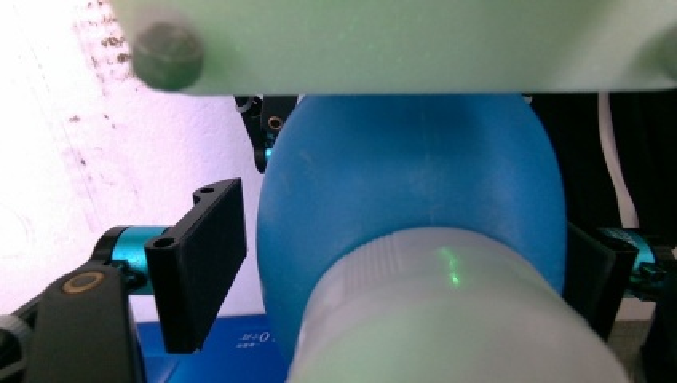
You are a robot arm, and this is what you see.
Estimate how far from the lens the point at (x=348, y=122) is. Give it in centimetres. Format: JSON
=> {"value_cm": 7.8}
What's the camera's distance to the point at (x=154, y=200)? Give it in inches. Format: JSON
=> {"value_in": 10.5}
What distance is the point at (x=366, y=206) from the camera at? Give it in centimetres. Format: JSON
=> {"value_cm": 7.3}
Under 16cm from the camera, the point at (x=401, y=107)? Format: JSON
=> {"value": true}
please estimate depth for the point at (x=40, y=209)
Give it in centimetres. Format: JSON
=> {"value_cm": 27.1}
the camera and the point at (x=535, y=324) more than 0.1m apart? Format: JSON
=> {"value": false}
